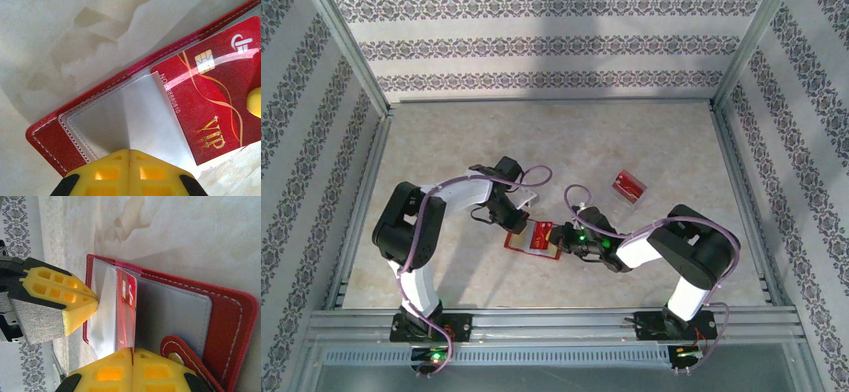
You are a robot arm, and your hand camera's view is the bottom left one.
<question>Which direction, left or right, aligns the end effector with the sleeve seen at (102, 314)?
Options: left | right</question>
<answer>left</answer>
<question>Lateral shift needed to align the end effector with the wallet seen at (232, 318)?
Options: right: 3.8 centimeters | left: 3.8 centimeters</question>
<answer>right: 3.8 centimeters</answer>
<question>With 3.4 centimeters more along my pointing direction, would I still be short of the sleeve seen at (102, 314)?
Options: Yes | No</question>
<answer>Yes</answer>
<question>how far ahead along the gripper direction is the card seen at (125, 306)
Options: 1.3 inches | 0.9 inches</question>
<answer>0.9 inches</answer>
